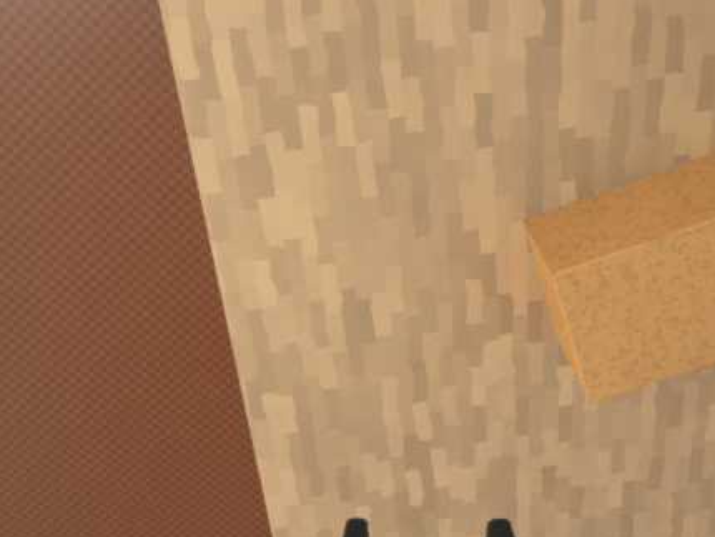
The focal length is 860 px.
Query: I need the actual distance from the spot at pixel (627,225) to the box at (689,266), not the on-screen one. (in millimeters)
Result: 34 mm.
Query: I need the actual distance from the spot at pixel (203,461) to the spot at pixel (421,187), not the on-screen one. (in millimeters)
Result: 1142 mm.
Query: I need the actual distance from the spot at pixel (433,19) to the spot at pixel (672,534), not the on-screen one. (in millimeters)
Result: 369 mm.
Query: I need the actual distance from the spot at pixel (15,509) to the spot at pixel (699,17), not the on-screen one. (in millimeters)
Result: 1432 mm.
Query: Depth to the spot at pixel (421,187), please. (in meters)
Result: 0.433 m.
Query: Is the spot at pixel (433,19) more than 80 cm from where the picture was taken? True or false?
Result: False.
